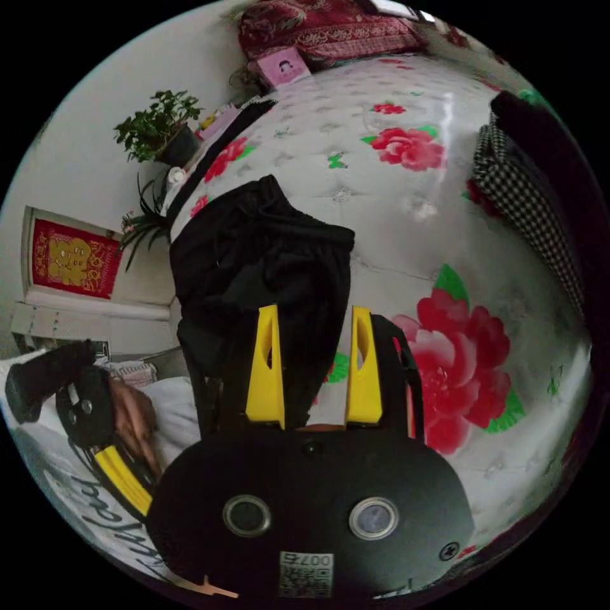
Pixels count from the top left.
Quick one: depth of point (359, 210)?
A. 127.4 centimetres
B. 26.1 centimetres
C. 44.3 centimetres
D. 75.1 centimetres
B
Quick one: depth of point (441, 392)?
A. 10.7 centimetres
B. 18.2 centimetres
B
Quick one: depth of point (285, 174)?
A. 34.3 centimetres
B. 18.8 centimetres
A
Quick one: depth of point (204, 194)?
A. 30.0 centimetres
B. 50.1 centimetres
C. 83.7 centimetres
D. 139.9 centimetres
B
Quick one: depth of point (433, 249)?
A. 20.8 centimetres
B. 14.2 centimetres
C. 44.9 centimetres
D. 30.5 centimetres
A
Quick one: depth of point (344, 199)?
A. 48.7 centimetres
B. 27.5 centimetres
B
